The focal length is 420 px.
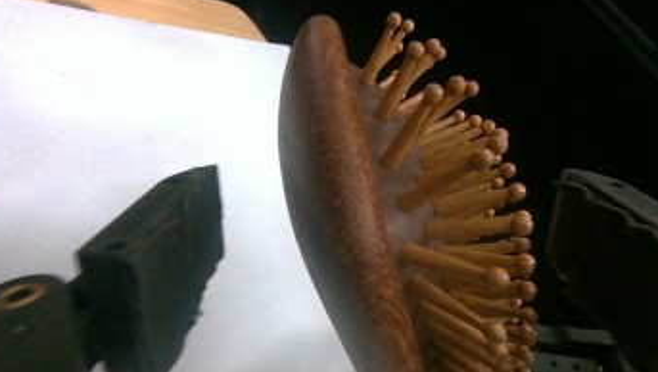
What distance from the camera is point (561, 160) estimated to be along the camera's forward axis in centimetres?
98.4

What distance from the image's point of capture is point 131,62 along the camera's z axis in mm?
327

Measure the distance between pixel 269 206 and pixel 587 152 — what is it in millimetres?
911

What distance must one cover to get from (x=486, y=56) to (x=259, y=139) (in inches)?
34.08

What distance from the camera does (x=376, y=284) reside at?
8.3 centimetres

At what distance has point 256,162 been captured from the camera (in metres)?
0.352

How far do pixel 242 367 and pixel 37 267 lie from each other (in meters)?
0.114

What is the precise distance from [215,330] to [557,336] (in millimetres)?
177

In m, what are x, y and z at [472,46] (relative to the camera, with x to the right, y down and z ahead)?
(0.375, -0.363, 1.059)

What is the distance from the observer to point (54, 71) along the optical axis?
0.275m

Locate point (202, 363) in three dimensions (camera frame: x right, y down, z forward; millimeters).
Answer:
(-66, 93, 223)

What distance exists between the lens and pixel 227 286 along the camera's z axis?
261 millimetres

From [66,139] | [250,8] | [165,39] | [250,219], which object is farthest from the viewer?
[250,8]

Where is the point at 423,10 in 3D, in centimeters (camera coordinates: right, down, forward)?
(25.8, -48.3, 112.0)

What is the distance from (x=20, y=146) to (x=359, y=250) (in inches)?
9.24

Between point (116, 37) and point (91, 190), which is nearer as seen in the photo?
point (91, 190)

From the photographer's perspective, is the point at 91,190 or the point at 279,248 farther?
the point at 279,248

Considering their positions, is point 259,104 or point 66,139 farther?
point 259,104

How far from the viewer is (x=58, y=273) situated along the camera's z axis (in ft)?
0.675

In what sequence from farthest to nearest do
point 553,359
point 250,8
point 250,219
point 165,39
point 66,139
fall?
point 250,8 > point 165,39 > point 250,219 > point 66,139 > point 553,359

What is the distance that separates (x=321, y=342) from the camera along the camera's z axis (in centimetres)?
28.0

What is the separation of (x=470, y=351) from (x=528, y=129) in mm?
1044

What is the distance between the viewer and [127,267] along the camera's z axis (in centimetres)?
6.2
